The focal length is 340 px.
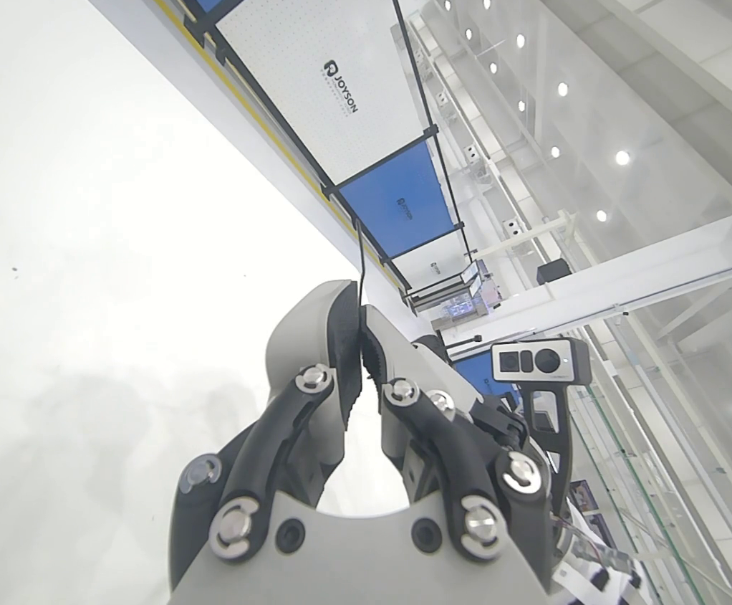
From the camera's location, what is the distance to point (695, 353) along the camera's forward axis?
3604 millimetres

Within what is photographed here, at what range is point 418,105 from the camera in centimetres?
240.3

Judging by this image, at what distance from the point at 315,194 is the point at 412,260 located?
1.322 m

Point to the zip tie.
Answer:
(362, 257)

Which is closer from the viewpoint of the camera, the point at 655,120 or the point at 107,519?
the point at 107,519

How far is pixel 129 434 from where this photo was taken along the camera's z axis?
7.63 inches

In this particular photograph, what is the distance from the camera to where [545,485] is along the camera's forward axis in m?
0.071

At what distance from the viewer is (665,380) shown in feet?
12.808

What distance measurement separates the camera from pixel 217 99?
1.721 metres

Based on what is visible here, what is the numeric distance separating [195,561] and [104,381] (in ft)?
0.611

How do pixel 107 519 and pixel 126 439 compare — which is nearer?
pixel 107 519

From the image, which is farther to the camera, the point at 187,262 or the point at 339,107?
the point at 339,107

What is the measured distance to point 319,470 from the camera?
0.305 feet

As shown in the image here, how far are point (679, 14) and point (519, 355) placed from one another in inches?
180.28

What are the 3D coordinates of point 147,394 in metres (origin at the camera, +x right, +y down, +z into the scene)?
(-0.148, 0.062, 0.213)

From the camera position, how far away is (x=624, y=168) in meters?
3.639

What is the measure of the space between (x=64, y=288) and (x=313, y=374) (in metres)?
0.198

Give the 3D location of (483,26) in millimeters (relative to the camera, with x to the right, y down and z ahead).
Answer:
(1790, -4201, 4925)
